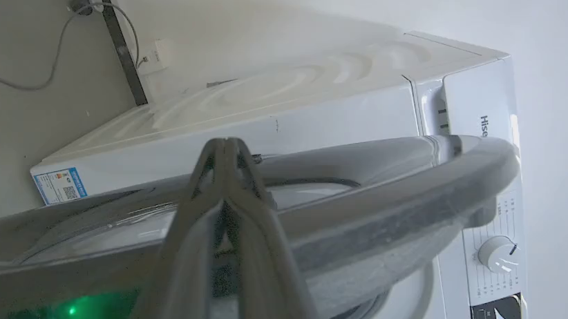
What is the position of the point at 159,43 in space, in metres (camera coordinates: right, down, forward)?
(-0.398, -0.374, 1.016)

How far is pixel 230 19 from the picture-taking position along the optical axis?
3.201ft

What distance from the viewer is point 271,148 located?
1.936 feet

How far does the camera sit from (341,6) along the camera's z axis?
93.8cm

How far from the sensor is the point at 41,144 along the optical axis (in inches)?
26.03

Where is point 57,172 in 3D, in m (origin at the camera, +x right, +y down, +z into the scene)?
(-0.454, 0.031, 0.624)

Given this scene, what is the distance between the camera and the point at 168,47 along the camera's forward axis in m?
1.020

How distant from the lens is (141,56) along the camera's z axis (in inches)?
40.53

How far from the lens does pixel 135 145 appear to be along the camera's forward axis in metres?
0.601

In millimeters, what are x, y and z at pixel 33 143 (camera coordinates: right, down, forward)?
(-527, -30, 641)

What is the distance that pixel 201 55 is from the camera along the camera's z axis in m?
1.022

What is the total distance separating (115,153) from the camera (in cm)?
60.2
